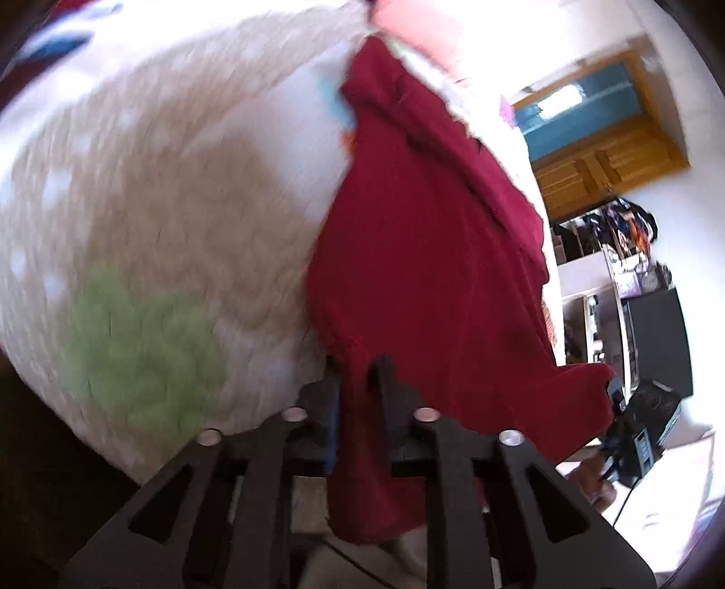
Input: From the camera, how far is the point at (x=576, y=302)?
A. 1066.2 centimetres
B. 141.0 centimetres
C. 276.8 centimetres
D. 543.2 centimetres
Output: B. 141.0 centimetres
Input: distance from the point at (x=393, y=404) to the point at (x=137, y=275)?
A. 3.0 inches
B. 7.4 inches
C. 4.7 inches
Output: C. 4.7 inches
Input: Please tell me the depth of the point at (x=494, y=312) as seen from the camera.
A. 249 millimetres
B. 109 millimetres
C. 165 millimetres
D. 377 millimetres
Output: A. 249 millimetres
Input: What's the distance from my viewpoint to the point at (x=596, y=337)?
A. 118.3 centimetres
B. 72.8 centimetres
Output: A. 118.3 centimetres
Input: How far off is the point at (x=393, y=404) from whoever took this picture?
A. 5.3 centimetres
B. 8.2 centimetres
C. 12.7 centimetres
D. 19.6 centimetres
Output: B. 8.2 centimetres
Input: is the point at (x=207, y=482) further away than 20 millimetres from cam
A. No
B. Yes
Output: B. Yes
